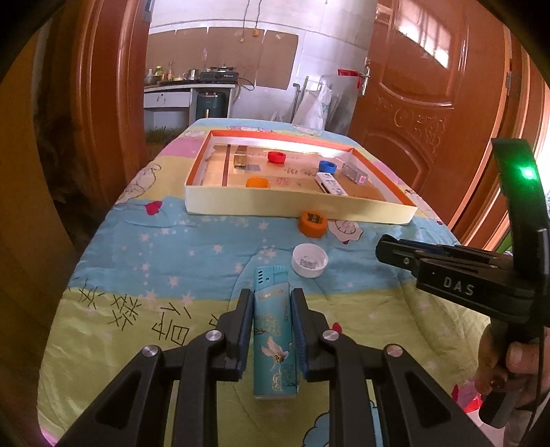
| farthest of the orange cap @ (312, 224) and the teal lighter @ (274, 339) | the orange cap |
| farthest of the white cap @ (309, 260) and the shallow cardboard tray @ (296, 206) | the shallow cardboard tray |
| farthest of the spot at pixel (166, 285) and the spot at pixel (120, 112) | the spot at pixel (120, 112) |
| farthest of the spot at pixel (229, 345) and the patterned quilt @ (193, 254) | the patterned quilt @ (193, 254) |
| farthest of the spot at pixel (216, 260) and the spot at pixel (356, 113) | the spot at pixel (356, 113) |
